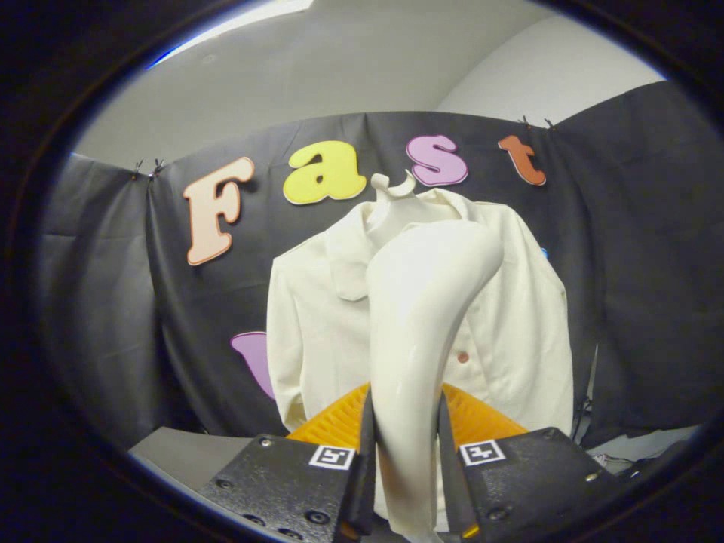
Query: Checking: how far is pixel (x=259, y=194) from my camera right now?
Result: 65.4 cm.
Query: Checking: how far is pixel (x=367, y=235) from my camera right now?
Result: 28.4 cm.
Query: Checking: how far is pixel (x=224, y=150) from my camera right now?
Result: 67.9 cm.
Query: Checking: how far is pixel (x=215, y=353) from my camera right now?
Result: 58.6 cm.
